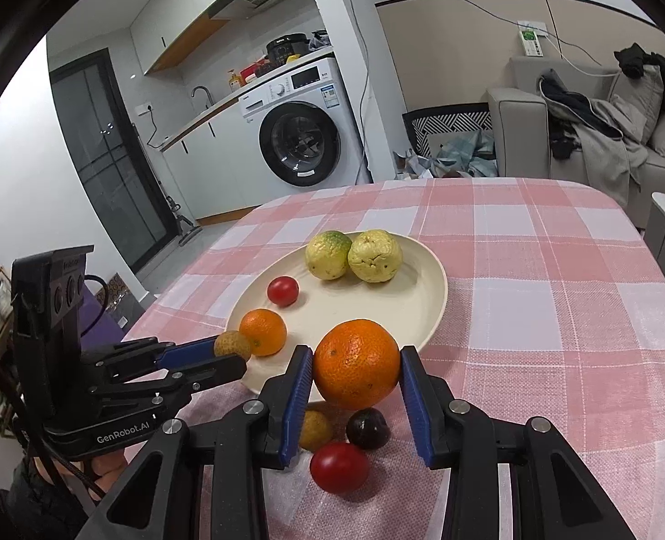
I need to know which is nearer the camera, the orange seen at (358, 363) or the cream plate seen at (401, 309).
The orange is closest.

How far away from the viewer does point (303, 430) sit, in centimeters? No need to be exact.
Point (303, 430) sits about 14 centimeters away.

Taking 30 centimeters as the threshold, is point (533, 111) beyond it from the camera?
Yes

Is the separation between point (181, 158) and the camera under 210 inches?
Yes

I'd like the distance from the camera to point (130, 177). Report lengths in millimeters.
Point (130, 177) sits about 2118 millimeters away.

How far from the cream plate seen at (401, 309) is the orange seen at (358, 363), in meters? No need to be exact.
The distance is about 0.13 meters.

